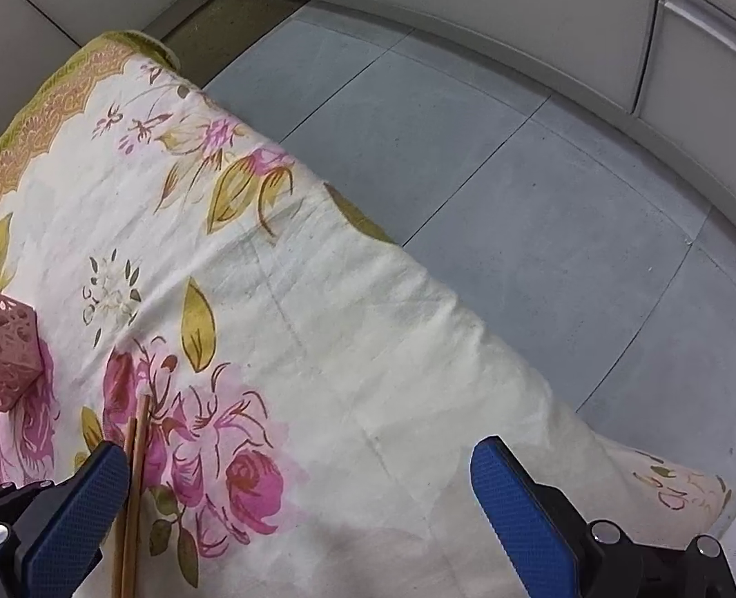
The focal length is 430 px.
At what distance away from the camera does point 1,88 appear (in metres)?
0.663

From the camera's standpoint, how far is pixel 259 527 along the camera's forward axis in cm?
16.9

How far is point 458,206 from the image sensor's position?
21.67 inches

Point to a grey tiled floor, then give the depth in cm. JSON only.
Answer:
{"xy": [549, 161], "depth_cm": 53.7}

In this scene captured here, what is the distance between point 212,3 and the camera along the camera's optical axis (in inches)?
37.68

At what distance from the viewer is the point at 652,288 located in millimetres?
448

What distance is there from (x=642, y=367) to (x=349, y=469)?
0.423 metres

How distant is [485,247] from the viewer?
52.4 centimetres

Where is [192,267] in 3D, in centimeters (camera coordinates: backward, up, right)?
(-22.5, 1.9, -9.7)

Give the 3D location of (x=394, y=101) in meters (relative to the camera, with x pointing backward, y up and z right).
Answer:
(-0.640, 0.320, 0.052)

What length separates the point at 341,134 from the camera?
64.4cm

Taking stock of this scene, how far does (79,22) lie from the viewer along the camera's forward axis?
721 mm

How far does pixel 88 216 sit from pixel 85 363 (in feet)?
0.420

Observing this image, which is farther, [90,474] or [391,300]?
[391,300]

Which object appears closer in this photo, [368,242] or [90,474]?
[90,474]

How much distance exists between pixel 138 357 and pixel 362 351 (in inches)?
5.34

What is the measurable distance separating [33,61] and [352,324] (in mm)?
1131

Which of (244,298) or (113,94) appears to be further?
(113,94)
